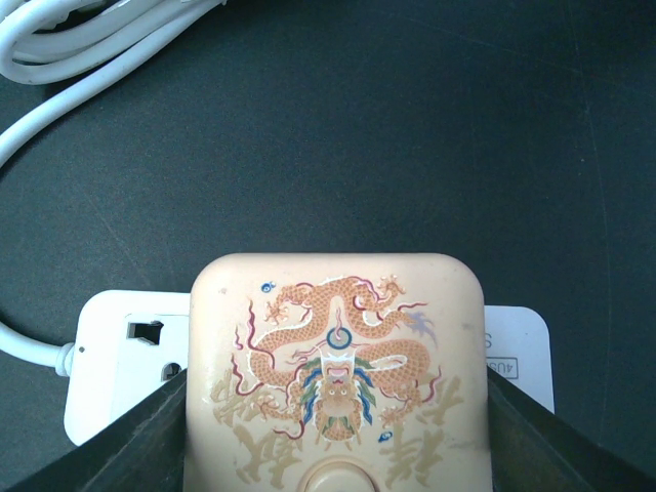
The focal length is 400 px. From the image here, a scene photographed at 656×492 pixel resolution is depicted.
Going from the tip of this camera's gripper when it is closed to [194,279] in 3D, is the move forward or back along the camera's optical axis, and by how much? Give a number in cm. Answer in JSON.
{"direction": "forward", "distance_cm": 6.5}

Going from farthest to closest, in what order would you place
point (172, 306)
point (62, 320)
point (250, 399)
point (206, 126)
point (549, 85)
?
point (549, 85) → point (206, 126) → point (62, 320) → point (172, 306) → point (250, 399)

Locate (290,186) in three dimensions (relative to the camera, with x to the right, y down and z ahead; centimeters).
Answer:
(-1.4, -2.6, 17.3)

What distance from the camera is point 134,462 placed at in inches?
2.38

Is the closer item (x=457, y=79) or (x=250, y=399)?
(x=250, y=399)

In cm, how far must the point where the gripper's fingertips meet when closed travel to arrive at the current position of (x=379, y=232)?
8.9

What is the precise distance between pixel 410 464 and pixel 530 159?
6.38 inches

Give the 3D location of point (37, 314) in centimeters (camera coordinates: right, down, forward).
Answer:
(-11.0, 2.6, 15.3)

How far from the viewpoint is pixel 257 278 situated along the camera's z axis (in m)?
0.076

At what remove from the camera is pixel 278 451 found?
71 mm

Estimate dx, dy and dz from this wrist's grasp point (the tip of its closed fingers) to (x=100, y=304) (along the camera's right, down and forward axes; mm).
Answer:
(-75, -15, 34)

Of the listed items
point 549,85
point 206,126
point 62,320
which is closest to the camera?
point 62,320

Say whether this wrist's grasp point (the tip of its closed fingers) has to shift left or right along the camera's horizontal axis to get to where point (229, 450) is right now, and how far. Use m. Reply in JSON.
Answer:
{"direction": "left", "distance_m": 0.020}

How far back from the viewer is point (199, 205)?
168 millimetres

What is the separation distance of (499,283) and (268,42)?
15.2 centimetres

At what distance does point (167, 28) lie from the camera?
0.176 metres

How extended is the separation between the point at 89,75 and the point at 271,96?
0.080 metres

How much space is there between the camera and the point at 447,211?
0.177 meters

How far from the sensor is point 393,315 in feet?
0.246

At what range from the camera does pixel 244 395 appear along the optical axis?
0.236 feet

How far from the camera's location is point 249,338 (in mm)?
74

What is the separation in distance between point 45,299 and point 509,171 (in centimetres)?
20.4

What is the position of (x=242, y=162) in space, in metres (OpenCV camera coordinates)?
(-0.035, -0.037, 0.173)

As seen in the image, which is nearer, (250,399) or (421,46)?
(250,399)

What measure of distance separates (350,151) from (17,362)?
15.6 centimetres

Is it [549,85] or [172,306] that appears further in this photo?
[549,85]

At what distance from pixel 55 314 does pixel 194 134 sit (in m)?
0.091
